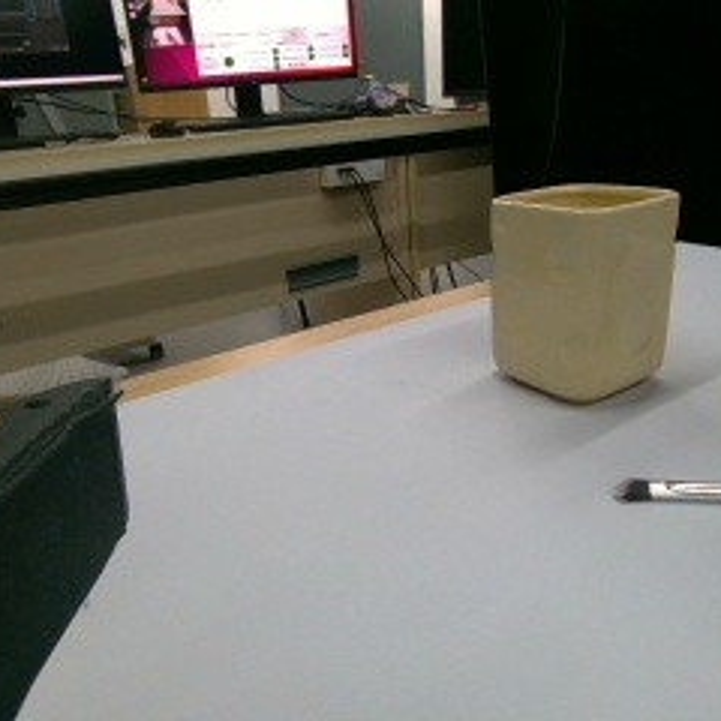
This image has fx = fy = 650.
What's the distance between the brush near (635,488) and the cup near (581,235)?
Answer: Looks like 0.126 meters.
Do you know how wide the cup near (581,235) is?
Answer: Roughly 0.097 meters.
